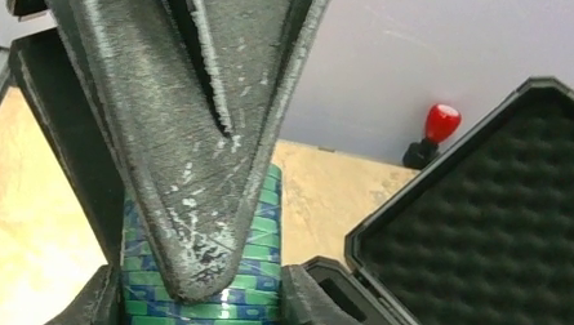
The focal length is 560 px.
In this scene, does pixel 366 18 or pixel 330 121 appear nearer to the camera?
pixel 366 18

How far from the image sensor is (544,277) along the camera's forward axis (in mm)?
417

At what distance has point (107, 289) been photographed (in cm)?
11.5

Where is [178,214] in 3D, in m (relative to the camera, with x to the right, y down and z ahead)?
(-0.022, 0.010, 0.109)

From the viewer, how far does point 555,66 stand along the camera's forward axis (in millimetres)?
648

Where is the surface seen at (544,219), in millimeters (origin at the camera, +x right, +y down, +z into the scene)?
(186, 43, 434)

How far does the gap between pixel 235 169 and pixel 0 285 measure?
1.068ft

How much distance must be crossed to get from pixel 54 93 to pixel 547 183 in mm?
392

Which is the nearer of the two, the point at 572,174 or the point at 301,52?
the point at 301,52

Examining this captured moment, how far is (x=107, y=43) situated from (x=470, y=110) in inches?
24.38

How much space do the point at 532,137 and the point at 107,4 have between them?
41.5cm

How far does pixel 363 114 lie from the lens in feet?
2.178

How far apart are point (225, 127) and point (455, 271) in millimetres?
350

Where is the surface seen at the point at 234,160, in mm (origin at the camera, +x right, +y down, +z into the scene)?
(-11, 0, 118)

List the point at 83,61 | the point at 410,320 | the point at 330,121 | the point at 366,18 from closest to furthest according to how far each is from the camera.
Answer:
the point at 83,61, the point at 410,320, the point at 366,18, the point at 330,121

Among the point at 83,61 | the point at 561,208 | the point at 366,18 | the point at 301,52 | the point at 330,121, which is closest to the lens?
the point at 83,61

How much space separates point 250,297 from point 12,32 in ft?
1.779

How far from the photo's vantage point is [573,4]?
0.605m

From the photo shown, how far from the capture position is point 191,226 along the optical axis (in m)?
0.110

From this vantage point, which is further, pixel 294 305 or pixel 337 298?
pixel 337 298

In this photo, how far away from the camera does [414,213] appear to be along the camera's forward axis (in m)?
0.451

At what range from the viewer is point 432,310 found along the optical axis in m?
0.415

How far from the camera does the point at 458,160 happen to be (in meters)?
0.459
